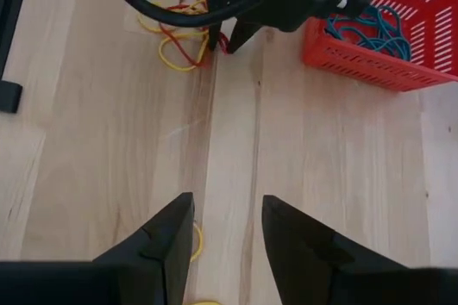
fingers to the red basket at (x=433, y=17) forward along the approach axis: 232 millimetres.
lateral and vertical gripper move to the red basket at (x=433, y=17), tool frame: 233 millimetres right / 91 millimetres up.
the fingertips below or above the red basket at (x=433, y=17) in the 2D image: Below.
